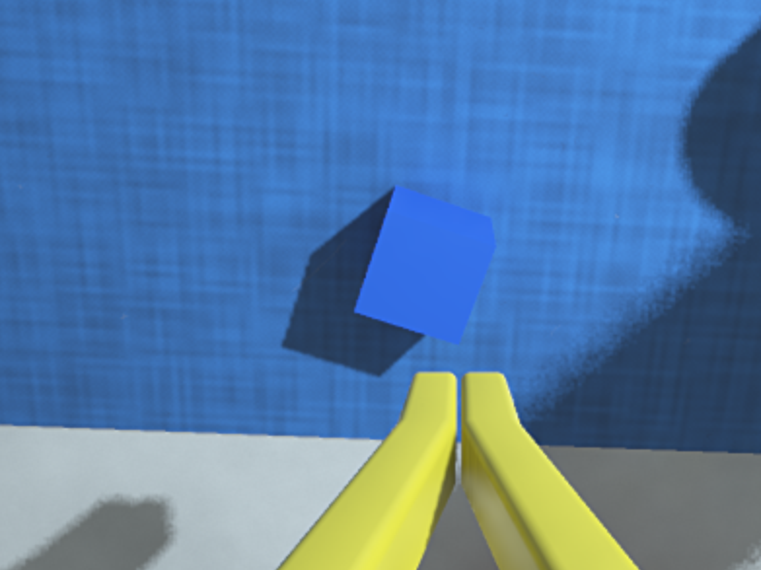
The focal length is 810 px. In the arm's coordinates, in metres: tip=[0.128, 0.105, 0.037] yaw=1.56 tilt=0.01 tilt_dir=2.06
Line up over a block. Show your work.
Block: pixel (427, 265)
Spot straight below the gripper: (456, 275)
Error right in the picture ≈ -0.010 m
Error up in the picture ≈ 0.003 m
Picture right, in the arm's axes = (cos(yaw), sin(yaw)) = (cos(1.56), sin(1.56)) = (0.011, 1.000)
Picture up, in the arm's axes = (-sin(yaw), cos(yaw)) = (-1.000, 0.011)
Move = error right × picture right + error up × picture up = -0.010 × (0.011, 1.000) + 0.003 × (-1.000, 0.011) = (-0.003, -0.010) m
New position = tip + move = (0.128, 0.105) + (-0.003, -0.010) = (0.125, 0.095) m
Length of the move = √((-0.003)² + (-0.010)²) = 0.010 m
Already lined up (within 0.02 m)? 0.010 < 0.02, so yes
